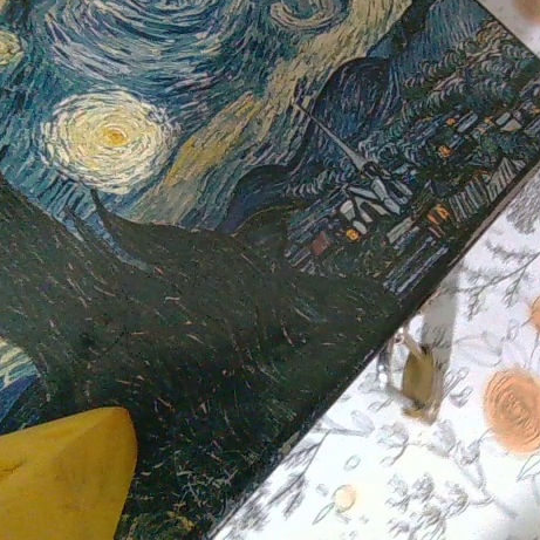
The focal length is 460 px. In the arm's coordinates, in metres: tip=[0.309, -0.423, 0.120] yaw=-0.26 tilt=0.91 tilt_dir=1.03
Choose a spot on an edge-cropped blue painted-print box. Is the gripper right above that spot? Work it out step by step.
Edge-cropped blue painted-print box: pixel (188, 154)
Going straight down, the gripper lands at: (318, 430)
Gap right in the picture ≈ -0.037 m
Gap up in the picture ≈ 0.072 m
Picture right, in the arm's axes = (cos(yaw), sin(yaw)) = (cos(-0.26), sin(-0.26)) = (0.966, -0.257)
Picture up, in the arm's axes = (-sin(yaw), cos(yaw)) = (0.257, 0.966)
Move = gap right · picture right + gap up · picture up = -0.037 · (0.966, -0.257) + 0.072 · (0.257, 0.966) = (-0.017, 0.079) m
Goal = tip + move = (0.309, -0.423) + (-0.017, 0.079) = (0.292, -0.344) m
Length of the move = √((-0.017)² + 0.079²) = 0.081 m
Lined up (within 0.02 m)? 0.081 ≥ 0.02, so no
